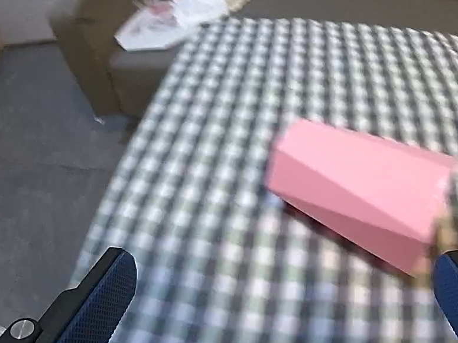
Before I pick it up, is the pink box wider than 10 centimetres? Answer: no
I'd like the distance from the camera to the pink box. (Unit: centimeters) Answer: 16.9
